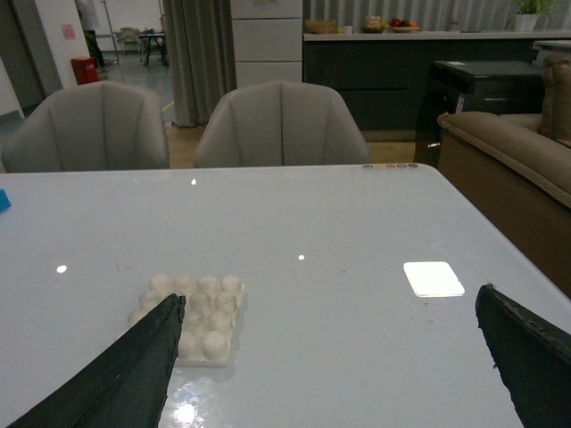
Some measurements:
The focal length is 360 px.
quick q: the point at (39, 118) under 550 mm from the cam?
no
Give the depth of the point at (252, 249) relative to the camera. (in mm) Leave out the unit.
600
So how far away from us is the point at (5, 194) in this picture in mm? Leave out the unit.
752
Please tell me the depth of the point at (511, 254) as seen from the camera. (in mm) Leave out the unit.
576
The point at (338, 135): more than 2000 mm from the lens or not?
no
